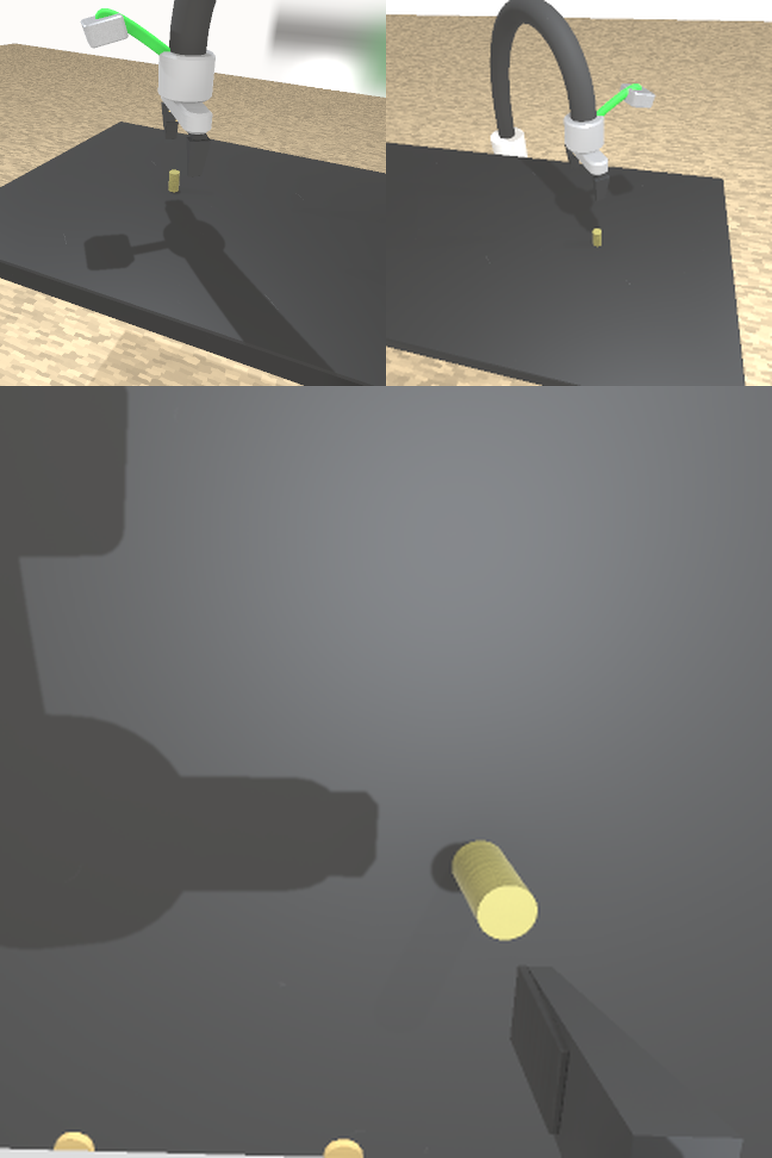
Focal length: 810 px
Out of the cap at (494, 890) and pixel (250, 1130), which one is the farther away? pixel (250, 1130)
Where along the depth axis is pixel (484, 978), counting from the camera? around 27.1 cm
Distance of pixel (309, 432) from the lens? around 21.2 cm
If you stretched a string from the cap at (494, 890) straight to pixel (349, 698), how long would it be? around 6.7 cm
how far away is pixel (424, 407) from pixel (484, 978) around 17.4 cm
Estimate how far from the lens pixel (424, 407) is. around 21.5 cm
